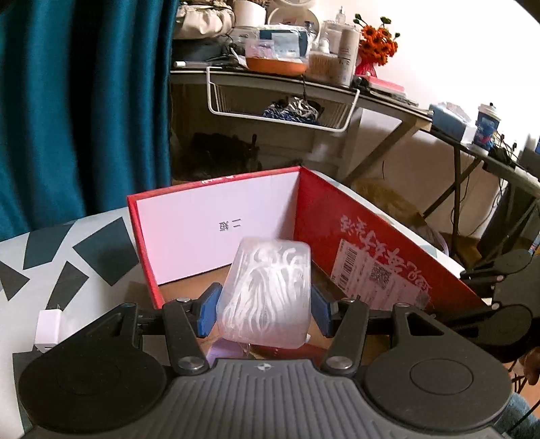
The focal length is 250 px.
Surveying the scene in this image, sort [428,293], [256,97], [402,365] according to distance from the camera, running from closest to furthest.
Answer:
[402,365], [428,293], [256,97]

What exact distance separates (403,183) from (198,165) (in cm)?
116.6

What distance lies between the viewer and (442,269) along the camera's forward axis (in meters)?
0.20

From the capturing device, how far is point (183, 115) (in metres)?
1.00

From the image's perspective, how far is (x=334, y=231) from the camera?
31.3cm

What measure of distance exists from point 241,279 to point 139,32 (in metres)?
0.49

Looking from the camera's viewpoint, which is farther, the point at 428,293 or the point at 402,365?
the point at 428,293

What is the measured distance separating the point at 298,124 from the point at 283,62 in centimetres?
15.6

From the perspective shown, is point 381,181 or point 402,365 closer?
point 402,365

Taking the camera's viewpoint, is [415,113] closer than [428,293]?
No

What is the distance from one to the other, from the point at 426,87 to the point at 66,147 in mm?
1419

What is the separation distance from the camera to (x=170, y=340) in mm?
68

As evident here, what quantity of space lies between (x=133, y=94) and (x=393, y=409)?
1.788 ft

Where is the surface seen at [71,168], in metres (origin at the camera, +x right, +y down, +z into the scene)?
(-0.358, -0.109, 0.350)

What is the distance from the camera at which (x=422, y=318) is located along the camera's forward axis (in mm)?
75

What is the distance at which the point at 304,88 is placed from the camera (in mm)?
529

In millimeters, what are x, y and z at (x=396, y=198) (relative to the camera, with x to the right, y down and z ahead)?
(736, -170, 1290)

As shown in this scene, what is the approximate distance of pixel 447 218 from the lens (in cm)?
137.6

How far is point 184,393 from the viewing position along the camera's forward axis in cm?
4.6

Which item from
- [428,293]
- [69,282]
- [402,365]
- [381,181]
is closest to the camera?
[402,365]

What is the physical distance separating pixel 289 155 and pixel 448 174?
1014 mm

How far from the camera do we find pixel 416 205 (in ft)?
4.60

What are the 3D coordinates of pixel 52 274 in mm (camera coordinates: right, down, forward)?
(-319, 69, 269)
